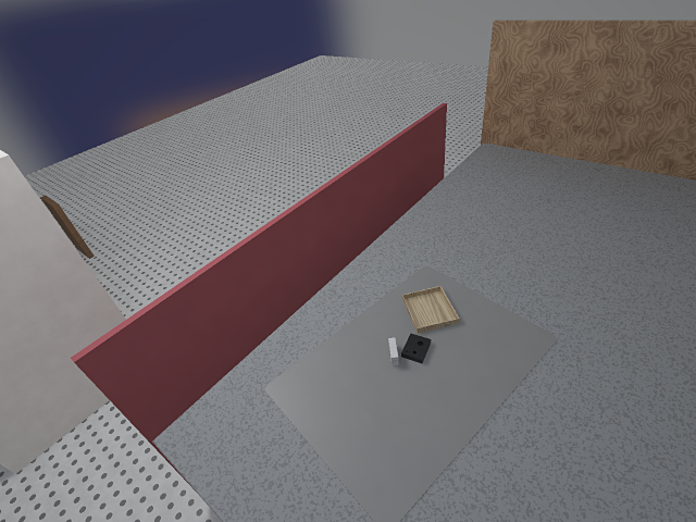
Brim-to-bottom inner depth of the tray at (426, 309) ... 1.5 cm
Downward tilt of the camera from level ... 40 degrees
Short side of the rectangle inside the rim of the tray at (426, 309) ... 10.0 cm
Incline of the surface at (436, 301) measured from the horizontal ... 0 degrees
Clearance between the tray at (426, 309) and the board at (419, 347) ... 1.5 cm
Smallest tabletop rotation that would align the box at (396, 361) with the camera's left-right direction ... 88 degrees
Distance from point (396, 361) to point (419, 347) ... 6.4 cm
